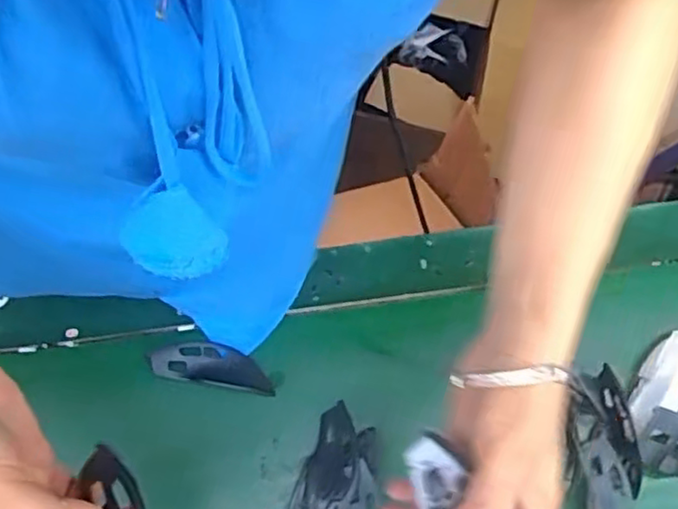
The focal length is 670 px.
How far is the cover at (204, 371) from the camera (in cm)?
52.3
